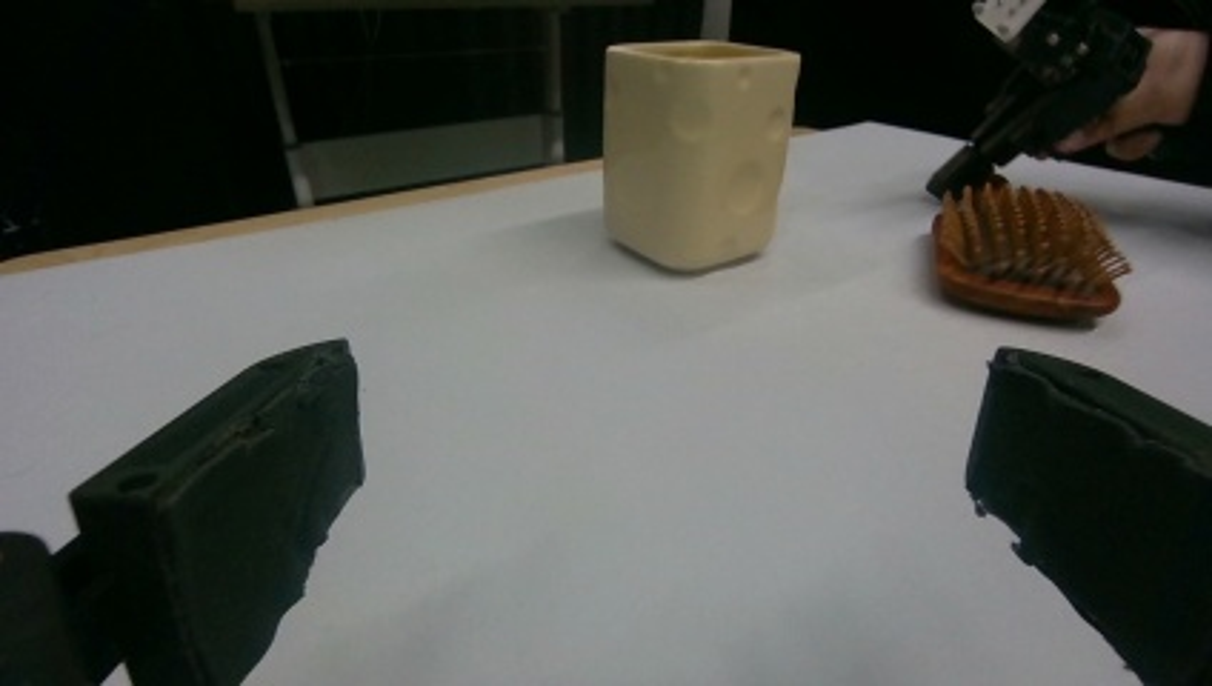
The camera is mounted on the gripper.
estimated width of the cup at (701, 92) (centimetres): 9.9
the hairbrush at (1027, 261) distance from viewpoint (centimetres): 30.1
